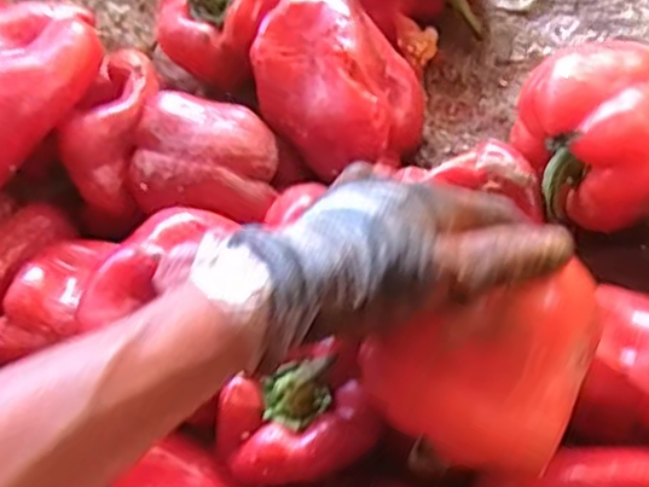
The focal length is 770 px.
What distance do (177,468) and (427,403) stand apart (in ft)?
0.46

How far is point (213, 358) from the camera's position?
0.28 meters

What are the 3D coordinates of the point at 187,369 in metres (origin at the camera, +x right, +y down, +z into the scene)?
(-0.044, 0.043, 0.272)

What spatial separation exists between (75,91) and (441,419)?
30.6cm

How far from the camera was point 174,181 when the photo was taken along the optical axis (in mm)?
479

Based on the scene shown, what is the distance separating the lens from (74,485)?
248 mm

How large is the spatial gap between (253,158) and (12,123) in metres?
0.13

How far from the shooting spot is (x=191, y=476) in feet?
1.28

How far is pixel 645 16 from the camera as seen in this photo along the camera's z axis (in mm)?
533

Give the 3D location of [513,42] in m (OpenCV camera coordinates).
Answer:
(0.136, -0.143, 0.549)

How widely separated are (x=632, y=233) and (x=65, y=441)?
1.147 feet

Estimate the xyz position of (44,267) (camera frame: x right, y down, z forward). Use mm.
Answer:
(-152, 16, 471)

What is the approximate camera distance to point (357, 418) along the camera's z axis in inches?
14.79

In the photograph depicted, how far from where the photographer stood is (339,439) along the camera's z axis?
37.5 cm

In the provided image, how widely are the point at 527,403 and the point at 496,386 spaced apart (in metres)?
0.02

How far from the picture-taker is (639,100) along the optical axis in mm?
397

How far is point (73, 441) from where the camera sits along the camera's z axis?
24.1 centimetres

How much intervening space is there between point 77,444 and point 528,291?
17.4 centimetres
